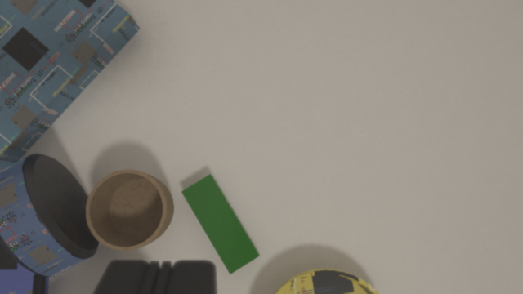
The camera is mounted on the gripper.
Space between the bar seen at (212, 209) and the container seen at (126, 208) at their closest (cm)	0.8 cm
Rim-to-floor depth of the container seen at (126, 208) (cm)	3.6 cm
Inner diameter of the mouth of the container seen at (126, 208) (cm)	5.3 cm
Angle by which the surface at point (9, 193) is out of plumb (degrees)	70°
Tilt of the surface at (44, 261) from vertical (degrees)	39°
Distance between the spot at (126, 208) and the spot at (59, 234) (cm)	7.2 cm
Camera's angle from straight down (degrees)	7°
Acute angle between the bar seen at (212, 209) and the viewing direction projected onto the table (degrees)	33°
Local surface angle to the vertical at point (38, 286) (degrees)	0°
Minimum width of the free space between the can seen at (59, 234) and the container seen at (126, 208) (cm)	0.5 cm
